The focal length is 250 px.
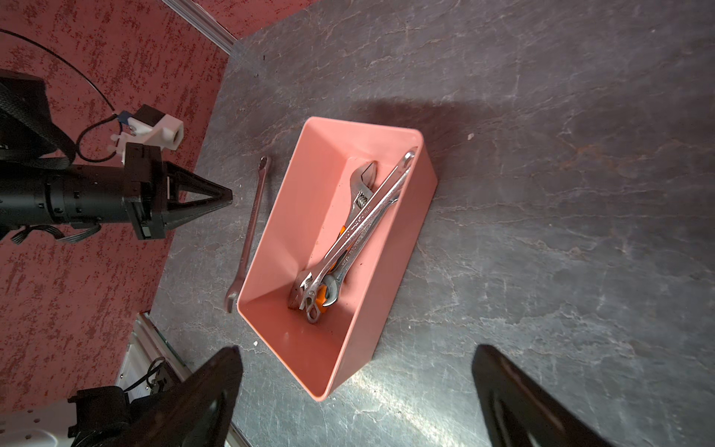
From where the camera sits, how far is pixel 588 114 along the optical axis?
0.722ft

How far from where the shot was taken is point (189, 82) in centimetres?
67.4

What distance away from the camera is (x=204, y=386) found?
0.074m

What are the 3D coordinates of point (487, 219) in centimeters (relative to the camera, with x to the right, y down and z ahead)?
(13.3, 0.0, 24.7)

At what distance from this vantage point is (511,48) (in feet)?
0.887

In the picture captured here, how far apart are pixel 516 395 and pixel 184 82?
2.833 feet

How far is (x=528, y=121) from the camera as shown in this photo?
246 mm

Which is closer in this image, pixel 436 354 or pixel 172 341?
pixel 436 354

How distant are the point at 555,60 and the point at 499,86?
0.049 metres

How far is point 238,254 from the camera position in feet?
1.544

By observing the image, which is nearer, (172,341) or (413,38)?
(413,38)

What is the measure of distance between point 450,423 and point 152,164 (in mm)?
383

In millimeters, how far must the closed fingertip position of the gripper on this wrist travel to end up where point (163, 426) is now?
58

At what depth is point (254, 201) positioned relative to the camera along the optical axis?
464 mm

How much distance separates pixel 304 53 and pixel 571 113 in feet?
1.479

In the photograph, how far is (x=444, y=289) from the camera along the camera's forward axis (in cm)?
25.5

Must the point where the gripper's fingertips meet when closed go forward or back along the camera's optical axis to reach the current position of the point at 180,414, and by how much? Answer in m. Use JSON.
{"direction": "back", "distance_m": 0.030}

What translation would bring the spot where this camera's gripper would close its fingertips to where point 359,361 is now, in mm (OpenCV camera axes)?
(6, 80, 153)

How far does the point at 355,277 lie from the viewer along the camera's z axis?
0.315 meters

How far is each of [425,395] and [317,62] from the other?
1.647 feet

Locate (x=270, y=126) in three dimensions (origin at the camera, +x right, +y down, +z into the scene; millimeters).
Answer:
(-167, -175, 505)

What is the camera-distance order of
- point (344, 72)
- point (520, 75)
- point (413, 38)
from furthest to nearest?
point (344, 72) → point (413, 38) → point (520, 75)

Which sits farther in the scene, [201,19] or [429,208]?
[201,19]

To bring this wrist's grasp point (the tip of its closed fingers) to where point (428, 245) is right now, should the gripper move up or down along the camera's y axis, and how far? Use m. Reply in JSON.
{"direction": "up", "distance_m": 0.024}

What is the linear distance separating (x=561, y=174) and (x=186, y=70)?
2.743 feet

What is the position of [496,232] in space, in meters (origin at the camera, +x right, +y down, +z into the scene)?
(0.138, 0.011, 0.241)

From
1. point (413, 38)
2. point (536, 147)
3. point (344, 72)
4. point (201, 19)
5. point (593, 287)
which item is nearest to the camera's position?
point (593, 287)
